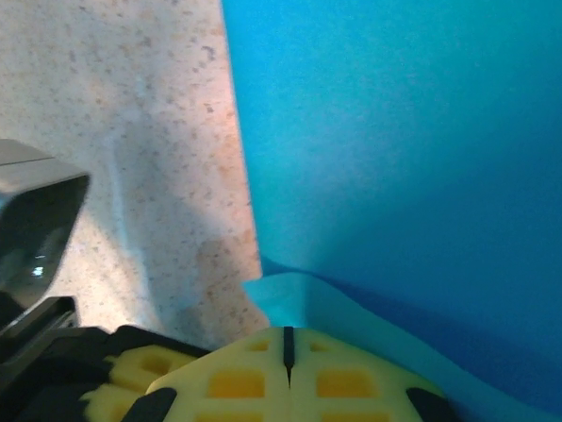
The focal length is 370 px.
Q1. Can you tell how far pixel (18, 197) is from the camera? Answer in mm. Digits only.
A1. 80

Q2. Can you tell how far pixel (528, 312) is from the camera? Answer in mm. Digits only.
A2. 61

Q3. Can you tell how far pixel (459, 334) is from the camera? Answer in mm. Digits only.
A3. 70

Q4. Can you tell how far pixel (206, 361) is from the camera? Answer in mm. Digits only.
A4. 71

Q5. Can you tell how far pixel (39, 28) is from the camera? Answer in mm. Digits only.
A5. 195

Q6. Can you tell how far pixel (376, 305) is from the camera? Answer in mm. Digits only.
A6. 82

